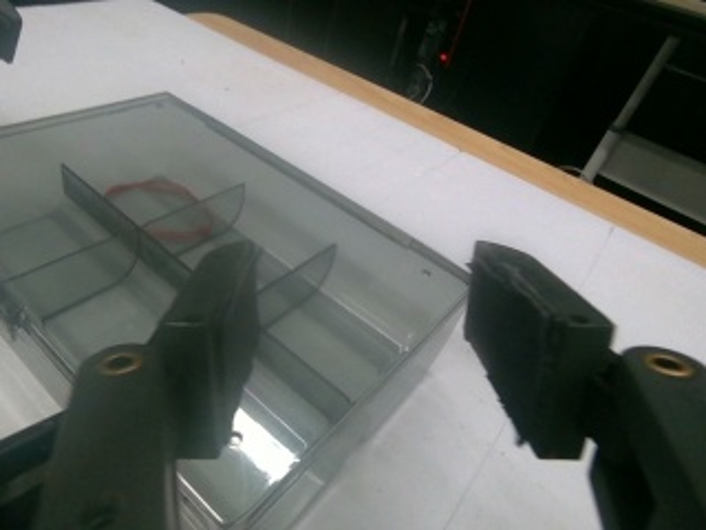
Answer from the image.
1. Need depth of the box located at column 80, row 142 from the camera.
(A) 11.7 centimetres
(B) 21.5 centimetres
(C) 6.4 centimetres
B
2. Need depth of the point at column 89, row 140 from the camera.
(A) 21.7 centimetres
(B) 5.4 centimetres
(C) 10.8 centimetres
A
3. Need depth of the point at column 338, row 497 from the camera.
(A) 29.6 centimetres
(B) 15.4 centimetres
B
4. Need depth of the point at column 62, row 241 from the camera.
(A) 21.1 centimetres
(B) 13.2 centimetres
A
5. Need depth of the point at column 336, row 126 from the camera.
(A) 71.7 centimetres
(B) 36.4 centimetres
B
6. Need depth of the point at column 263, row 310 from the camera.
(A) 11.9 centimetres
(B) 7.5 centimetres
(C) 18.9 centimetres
C
